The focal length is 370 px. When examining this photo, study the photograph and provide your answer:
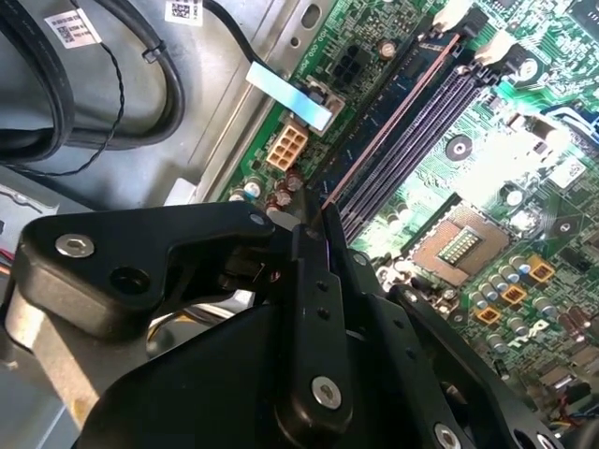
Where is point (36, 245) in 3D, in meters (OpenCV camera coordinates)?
(-0.046, 0.004, 0.064)

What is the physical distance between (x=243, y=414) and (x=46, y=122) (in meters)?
0.175

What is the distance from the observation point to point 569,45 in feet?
0.477

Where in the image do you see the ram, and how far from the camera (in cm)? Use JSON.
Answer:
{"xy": [389, 117], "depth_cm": 14.5}

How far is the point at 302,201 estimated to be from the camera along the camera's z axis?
0.149 meters

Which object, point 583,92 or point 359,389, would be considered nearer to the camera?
point 359,389

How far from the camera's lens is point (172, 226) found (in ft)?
0.288

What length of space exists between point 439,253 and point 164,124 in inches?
5.95

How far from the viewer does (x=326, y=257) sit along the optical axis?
0.371 feet

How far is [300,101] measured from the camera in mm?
138

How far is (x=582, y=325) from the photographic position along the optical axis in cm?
21.8

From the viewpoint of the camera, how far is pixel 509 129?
0.533 feet

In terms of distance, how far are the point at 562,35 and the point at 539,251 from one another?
0.343ft

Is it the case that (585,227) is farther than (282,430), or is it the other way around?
(585,227)

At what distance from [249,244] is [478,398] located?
69 millimetres

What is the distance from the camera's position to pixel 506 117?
159mm

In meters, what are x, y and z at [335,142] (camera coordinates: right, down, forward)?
(0.016, -0.036, 0.162)

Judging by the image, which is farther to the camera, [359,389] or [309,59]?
[309,59]
